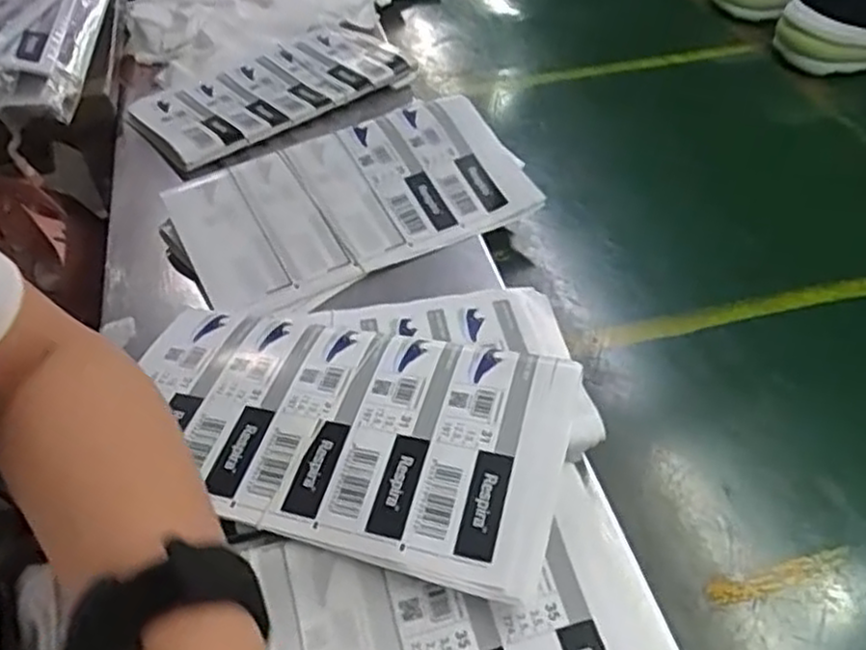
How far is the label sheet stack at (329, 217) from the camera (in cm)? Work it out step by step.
Opposite edges: (191, 264), (506, 147)
Physical size: about 24.6 cm
Size in pixels = sqrt((506 - 191)^2 + (264 - 147)^2) = 336 px
Focal length: about 750 px
Depth = focal length * physical size / size in pixels = 750 * 24.6 / 336 = 54.9 cm
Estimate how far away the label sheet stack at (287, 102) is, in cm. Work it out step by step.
Opposite edges: (149, 141), (391, 45)
Physical size: about 23.8 cm
Size in pixels = sqrt((391 - 149)^2 + (141 - 45)^2) = 260 px
Depth = focal length * physical size / size in pixels = 750 * 23.8 / 260 = 68.7 cm
